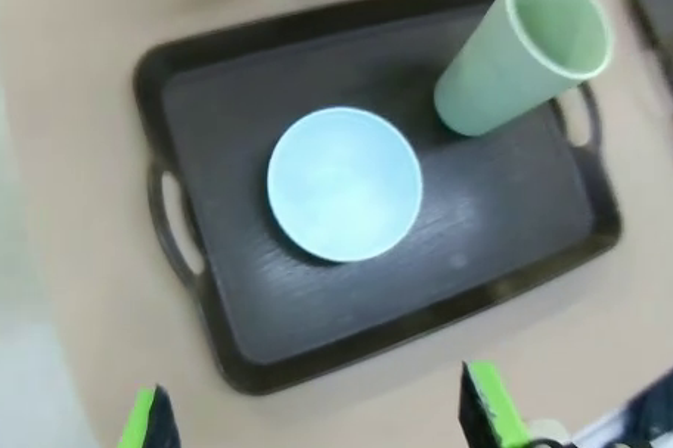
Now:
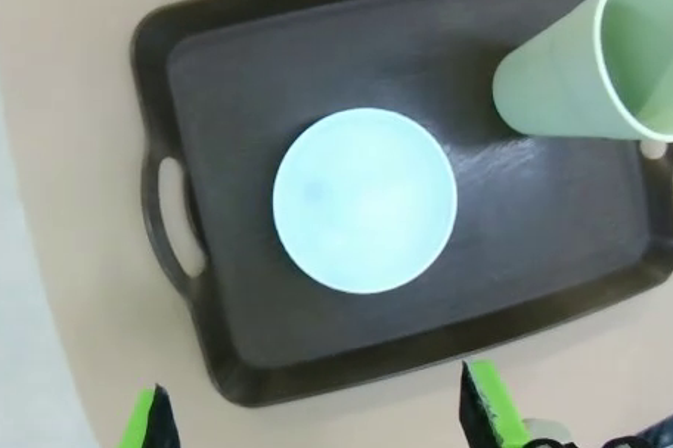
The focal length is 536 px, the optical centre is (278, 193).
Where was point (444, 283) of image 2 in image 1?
[420, 268]
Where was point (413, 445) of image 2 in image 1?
[418, 430]
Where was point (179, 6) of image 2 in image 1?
[171, 45]
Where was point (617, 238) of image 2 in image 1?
[564, 219]
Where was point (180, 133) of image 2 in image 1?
[176, 151]
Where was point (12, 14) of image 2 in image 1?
[24, 55]
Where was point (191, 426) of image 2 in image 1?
[203, 427]
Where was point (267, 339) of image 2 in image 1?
[269, 331]
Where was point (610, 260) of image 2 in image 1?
[562, 239]
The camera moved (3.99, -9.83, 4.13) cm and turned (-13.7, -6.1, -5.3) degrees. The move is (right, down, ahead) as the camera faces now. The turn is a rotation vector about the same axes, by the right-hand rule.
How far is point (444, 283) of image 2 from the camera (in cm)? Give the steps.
Same point in image 1: (420, 268)
Lens distortion: too large to triangulate
Depth by eye ≈ 39.7 cm
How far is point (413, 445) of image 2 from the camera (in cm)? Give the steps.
Same point in image 1: (418, 430)
Lens distortion: too large to triangulate
Depth by eye ≈ 40.8 cm
